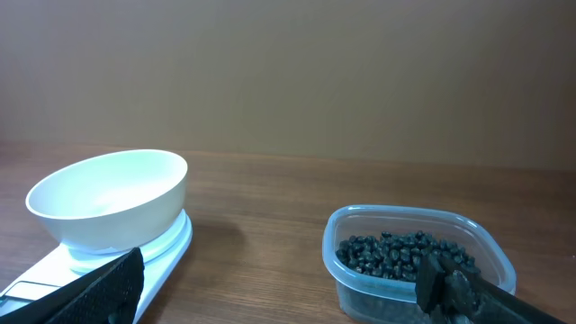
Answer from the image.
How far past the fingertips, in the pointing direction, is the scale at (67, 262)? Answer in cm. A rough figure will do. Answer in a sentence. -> Looking down the gripper's axis, the fingertips are behind the scale at (67, 262) by 17 centimeters.
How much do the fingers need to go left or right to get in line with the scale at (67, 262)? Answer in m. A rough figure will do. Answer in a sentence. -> The lateral offset of the scale at (67, 262) from the gripper fingertips is 0.25 meters to the left.
